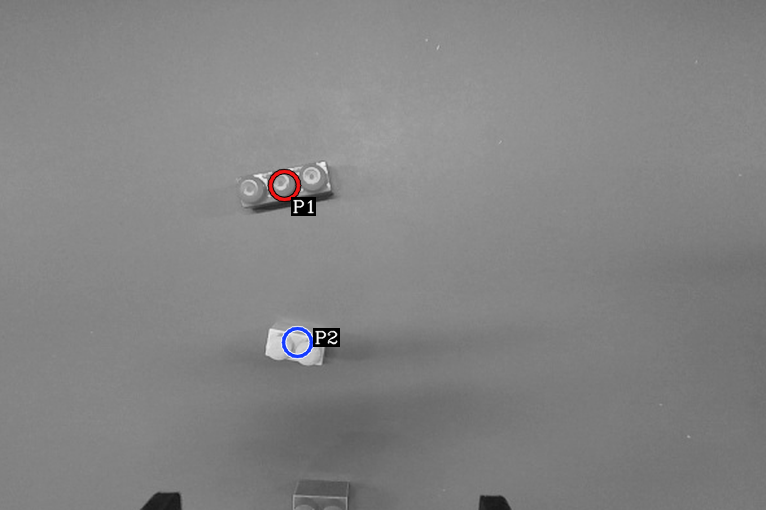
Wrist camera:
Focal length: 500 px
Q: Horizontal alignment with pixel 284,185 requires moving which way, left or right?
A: It's left for pixel 284,185.
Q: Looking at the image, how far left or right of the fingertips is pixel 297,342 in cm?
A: From here, 6.3 cm to the left.
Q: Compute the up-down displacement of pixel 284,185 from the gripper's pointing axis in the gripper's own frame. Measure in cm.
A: Should be 16.4 cm up.
